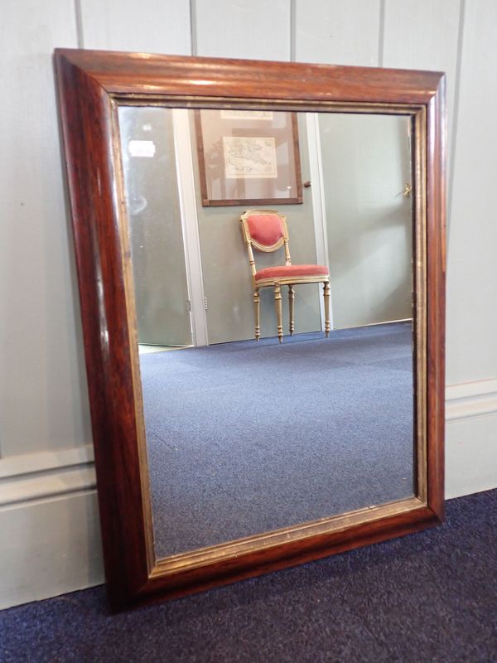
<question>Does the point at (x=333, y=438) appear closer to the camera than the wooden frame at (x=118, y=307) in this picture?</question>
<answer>Nope</answer>
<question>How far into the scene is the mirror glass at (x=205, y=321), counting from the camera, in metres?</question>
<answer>In camera coordinates, the mirror glass at (x=205, y=321) has a depth of 0.809 m.</answer>
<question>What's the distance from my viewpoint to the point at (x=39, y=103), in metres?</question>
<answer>The depth of the point at (x=39, y=103) is 0.714 m.</answer>
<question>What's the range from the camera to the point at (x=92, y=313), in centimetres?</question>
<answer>The point at (x=92, y=313) lies at roughly 71.6 cm from the camera.</answer>
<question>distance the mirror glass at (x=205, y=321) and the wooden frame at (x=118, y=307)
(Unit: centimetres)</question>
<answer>Measured point to point, the mirror glass at (x=205, y=321) and the wooden frame at (x=118, y=307) are 13.3 cm apart.</answer>
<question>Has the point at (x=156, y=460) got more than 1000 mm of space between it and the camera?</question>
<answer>Nope</answer>
